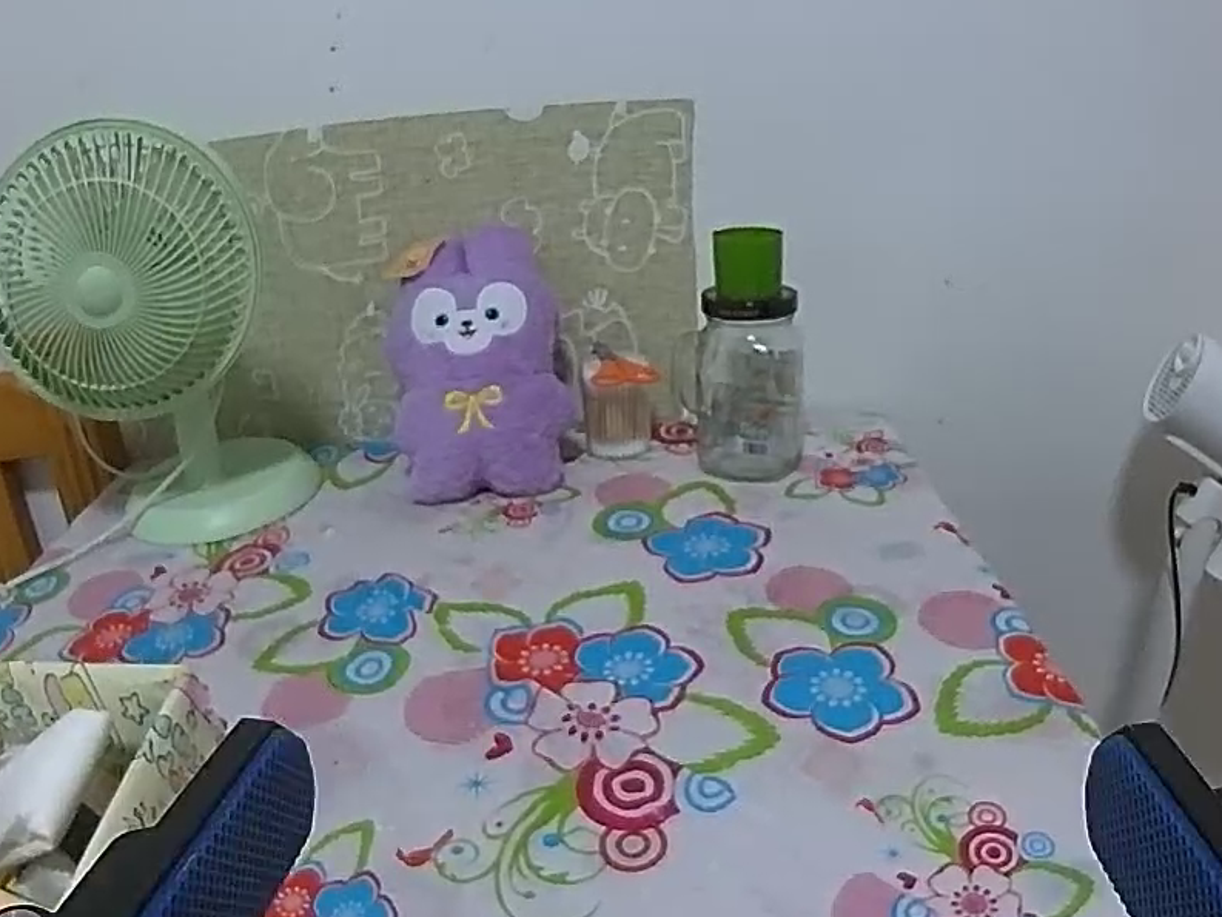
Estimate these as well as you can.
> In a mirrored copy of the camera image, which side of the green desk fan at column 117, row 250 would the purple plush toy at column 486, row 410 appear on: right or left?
left
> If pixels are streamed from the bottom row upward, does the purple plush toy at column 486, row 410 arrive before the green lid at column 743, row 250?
yes
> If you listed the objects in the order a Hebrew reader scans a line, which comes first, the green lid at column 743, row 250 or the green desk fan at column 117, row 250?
the green lid
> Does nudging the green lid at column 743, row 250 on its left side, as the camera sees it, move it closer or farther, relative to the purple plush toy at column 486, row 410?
farther
